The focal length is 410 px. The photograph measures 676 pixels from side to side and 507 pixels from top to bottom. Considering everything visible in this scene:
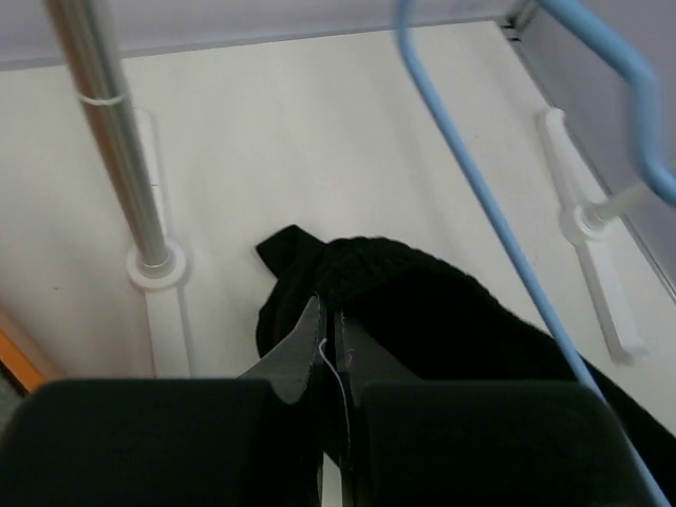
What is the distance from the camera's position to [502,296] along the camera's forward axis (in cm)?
49.2

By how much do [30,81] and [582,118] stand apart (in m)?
0.791

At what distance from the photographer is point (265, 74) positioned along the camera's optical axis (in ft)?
1.779

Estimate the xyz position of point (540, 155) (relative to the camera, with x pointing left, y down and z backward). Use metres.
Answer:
(-0.293, -0.148, -0.597)

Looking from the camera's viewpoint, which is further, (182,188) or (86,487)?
(182,188)

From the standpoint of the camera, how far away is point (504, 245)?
0.510 m

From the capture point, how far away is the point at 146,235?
0.320 metres

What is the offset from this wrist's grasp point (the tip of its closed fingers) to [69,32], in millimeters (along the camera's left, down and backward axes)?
(102, -106, -7)

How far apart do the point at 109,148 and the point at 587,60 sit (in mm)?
723

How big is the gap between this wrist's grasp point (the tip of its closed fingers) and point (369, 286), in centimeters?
2.6

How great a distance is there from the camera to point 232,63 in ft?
1.763

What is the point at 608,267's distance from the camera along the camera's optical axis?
52.1 centimetres

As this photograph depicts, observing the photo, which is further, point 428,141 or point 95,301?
point 428,141

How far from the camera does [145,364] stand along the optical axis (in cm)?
37.8

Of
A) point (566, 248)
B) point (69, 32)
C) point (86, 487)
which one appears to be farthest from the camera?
point (566, 248)

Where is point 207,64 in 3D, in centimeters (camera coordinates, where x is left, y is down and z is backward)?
(17.0, -24.8, -52.8)

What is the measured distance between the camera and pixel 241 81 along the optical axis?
0.529 meters

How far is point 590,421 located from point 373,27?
2.296 ft

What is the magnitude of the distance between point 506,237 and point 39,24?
599 millimetres

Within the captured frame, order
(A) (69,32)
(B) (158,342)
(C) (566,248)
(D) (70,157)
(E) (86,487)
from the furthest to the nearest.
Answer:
1. (C) (566,248)
2. (D) (70,157)
3. (B) (158,342)
4. (A) (69,32)
5. (E) (86,487)

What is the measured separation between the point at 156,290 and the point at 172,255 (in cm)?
3.7

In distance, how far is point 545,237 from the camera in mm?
542

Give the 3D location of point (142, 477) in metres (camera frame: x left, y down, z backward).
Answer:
(0.014, 0.016, -0.029)

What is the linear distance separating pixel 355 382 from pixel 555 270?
1.721 feet

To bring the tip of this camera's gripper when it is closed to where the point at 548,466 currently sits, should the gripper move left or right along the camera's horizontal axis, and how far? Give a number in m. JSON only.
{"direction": "right", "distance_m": 0.017}

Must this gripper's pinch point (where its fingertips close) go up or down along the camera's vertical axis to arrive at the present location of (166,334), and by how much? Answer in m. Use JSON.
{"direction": "down", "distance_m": 0.052}
